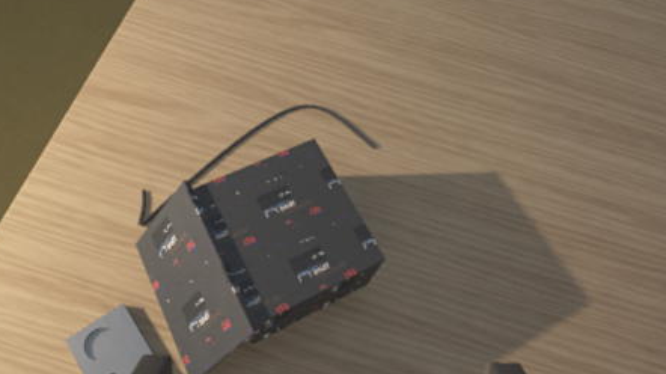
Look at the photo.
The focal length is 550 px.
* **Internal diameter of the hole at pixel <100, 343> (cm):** 2.4
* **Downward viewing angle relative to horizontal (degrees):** 64
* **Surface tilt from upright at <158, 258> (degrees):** 34
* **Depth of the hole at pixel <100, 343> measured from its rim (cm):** 0.3
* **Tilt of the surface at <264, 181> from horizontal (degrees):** 0
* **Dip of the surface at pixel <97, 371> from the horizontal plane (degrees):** 0
